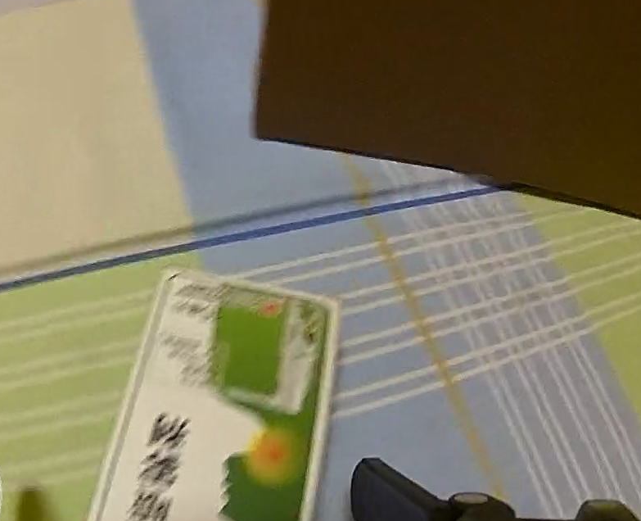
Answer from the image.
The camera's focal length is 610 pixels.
* **the point at <458, 153> observed depth:** 26 cm
* **the point at <210, 11>/the point at <537, 500> farther from lens:** the point at <210, 11>
* **distance from the point at <336, 428> to the point at <537, 500>:** 8 cm
* **depth at the point at <543, 49>:** 21 cm
* **the point at <336, 428> distance from lens:** 19 cm
